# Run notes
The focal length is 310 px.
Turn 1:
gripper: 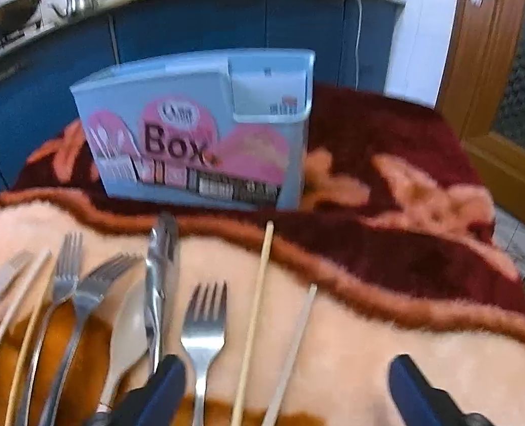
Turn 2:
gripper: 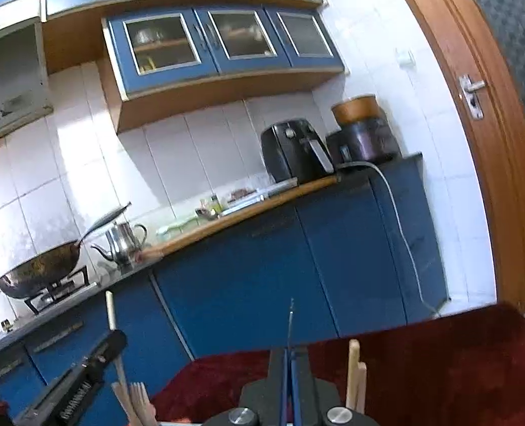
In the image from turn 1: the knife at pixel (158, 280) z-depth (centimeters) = 17.6
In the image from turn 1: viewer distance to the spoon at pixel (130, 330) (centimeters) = 15.9
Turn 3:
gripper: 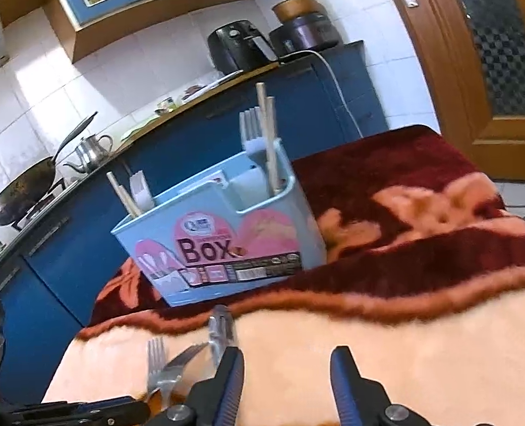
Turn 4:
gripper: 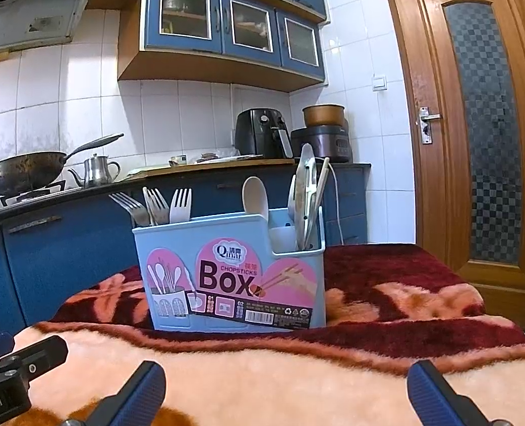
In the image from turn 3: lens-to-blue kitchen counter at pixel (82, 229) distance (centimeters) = 73.4
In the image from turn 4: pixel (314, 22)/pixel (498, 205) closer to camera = pixel (498, 205)
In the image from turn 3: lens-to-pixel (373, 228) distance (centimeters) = 28.8
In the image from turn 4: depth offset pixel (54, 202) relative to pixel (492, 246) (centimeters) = -45.1
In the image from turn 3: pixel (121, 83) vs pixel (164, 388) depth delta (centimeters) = 102.3
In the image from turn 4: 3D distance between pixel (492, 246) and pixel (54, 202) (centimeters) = 163.7
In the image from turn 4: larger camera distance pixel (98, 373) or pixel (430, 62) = pixel (430, 62)
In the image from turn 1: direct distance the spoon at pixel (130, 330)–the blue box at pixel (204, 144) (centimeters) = 13.0
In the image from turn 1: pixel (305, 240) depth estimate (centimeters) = 20.7
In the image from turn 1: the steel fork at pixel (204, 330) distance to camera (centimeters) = 15.5
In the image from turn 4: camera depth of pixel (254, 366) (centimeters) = 21.2
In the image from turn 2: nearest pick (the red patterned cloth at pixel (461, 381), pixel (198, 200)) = red patterned cloth at pixel (461, 381)
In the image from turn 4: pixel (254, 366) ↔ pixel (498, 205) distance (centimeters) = 137.1
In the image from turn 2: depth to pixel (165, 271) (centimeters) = 72.2
